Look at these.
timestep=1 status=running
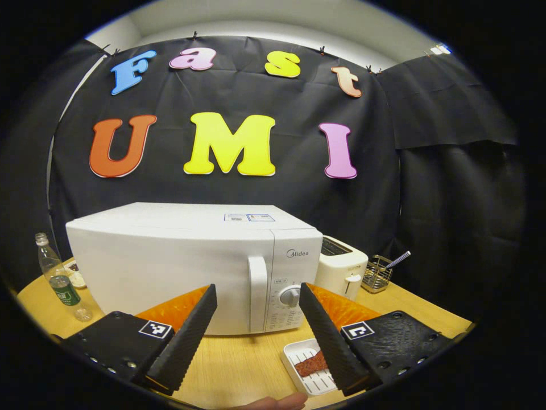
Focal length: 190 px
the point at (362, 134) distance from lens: 73 cm
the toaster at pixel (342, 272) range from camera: 30 cm
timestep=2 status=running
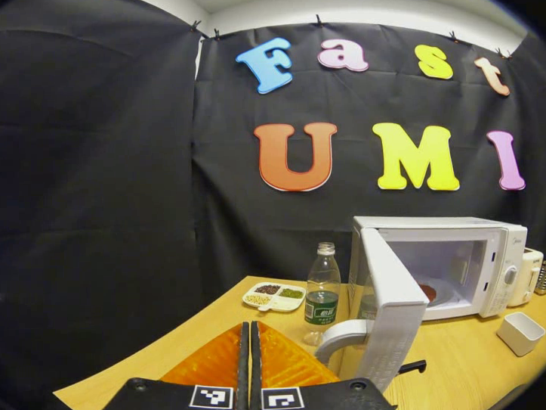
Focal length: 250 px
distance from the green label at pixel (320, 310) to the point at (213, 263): 59 cm
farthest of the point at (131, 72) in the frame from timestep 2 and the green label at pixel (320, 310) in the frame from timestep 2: the point at (131, 72) in the frame from timestep 2
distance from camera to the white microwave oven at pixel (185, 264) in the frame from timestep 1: 19 cm
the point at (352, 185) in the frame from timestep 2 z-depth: 80 cm
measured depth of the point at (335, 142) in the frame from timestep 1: 70 cm
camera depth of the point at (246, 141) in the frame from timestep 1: 62 cm
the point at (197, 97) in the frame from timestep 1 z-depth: 56 cm
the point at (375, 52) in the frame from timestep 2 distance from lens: 80 cm
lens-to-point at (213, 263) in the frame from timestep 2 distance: 87 cm
